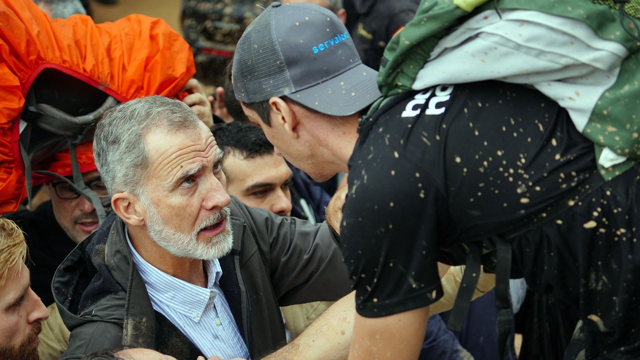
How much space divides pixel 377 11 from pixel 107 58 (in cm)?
273

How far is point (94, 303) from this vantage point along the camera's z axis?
262 centimetres

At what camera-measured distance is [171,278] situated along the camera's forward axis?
2.71 metres

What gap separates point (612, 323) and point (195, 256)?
148 cm

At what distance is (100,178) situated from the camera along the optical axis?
3.46 metres

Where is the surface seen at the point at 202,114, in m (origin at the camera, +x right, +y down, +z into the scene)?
(-0.60, -0.34, 3.72)

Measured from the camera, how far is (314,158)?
223cm

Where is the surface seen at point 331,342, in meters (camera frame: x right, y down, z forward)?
(0.04, 0.60, 2.63)

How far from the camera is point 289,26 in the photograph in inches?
89.5

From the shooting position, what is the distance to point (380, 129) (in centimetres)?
183

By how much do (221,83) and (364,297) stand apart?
17.8ft

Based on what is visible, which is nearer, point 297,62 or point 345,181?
point 297,62

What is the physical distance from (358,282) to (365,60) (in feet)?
12.9

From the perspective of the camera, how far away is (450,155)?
5.75ft

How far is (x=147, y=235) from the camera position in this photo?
2.76 meters

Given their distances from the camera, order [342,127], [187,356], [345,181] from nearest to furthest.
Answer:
[342,127], [187,356], [345,181]

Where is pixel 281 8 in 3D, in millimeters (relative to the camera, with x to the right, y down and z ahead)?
(-125, -560, 2352)

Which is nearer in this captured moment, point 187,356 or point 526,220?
point 526,220

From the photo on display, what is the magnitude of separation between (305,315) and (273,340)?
1.69 ft

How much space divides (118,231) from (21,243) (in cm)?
40

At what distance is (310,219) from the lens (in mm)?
3948

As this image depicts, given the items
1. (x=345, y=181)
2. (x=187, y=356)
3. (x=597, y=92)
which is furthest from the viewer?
(x=345, y=181)
